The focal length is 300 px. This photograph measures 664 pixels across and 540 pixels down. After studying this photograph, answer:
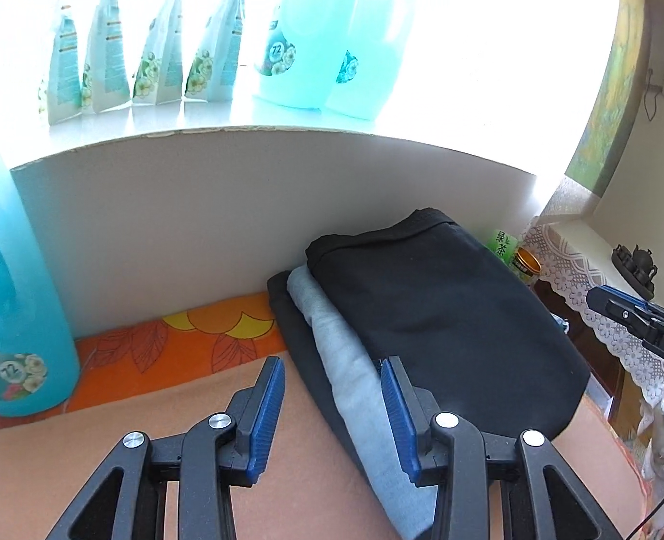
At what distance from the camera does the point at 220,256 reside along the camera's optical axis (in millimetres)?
261

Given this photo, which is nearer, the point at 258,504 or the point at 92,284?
the point at 258,504

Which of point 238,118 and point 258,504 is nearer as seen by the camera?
point 258,504

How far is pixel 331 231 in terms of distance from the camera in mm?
318

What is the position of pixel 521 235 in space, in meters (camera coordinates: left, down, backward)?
(-0.513, -0.100, -0.694)

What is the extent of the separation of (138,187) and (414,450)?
0.734 feet

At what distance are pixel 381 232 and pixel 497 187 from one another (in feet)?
0.998

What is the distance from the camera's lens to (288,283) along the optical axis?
0.305 m

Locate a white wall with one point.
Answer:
[243,218]

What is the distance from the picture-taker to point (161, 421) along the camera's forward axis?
0.184 m

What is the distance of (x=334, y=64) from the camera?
280 mm

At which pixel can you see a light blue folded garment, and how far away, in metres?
(354, 378), 0.204 metres

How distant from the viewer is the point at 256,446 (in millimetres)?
68

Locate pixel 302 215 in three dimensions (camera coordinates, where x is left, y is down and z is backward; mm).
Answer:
(29, -52, -284)

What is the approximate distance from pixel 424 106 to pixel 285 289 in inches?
12.37

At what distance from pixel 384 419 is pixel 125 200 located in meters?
0.238

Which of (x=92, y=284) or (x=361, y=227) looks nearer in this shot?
(x=92, y=284)

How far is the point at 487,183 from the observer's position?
43.1 centimetres

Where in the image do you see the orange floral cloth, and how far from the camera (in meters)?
(170, 334), 0.252 meters

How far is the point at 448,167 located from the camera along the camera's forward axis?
35.6cm
